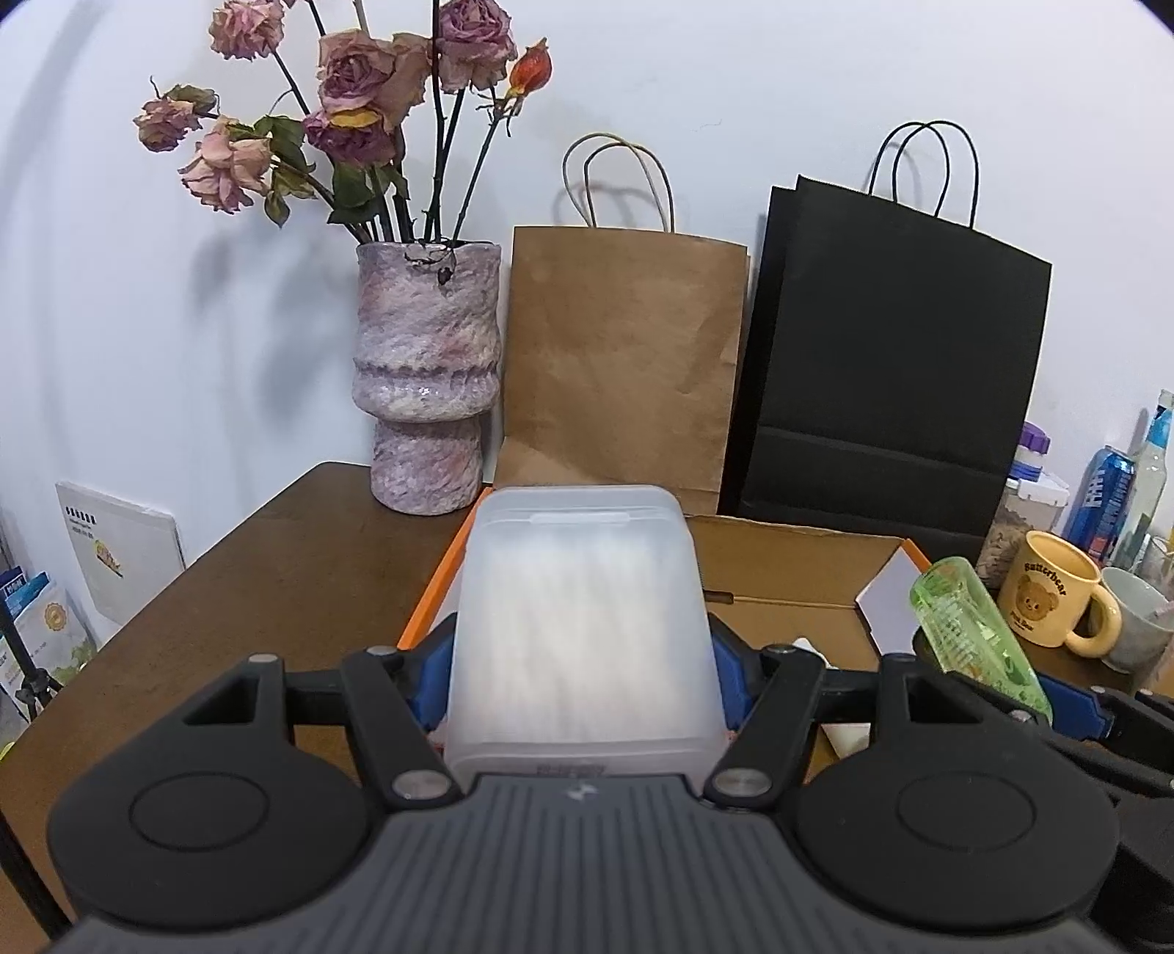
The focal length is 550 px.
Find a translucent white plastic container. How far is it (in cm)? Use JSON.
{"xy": [585, 667], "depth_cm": 11.1}
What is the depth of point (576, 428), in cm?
48.4
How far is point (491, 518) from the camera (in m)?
0.14
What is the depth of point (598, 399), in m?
0.47
